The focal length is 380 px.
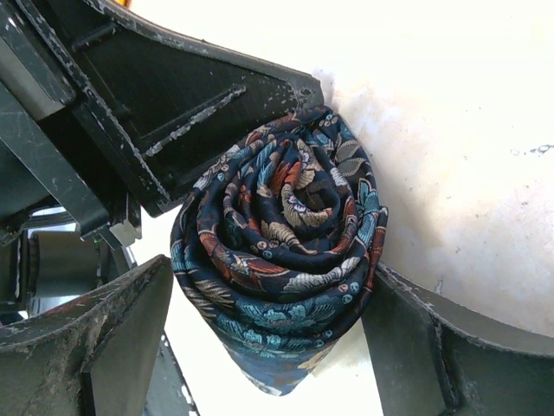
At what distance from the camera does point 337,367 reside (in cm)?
15.8

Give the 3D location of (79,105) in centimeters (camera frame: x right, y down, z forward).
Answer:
(-6.0, -3.1, 11.2)

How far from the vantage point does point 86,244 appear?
0.350 metres

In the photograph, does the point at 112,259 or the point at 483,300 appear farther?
the point at 112,259

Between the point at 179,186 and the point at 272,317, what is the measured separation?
2.52 inches

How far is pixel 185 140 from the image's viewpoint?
14.2 centimetres

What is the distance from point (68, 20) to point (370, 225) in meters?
0.110

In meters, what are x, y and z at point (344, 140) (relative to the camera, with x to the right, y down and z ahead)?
(0.027, -0.027, 0.150)

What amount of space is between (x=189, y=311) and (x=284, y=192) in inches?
6.30

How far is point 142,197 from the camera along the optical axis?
0.134 meters

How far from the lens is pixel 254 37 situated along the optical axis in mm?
214

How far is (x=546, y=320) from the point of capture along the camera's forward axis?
0.342 feet

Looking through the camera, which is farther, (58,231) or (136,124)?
(58,231)

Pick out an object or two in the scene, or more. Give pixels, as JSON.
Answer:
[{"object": "dark floral tie", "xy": [281, 230]}]

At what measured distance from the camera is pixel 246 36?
220 millimetres

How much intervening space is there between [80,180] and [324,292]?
8.1cm

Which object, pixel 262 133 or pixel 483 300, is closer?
pixel 483 300

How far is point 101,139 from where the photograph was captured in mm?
119
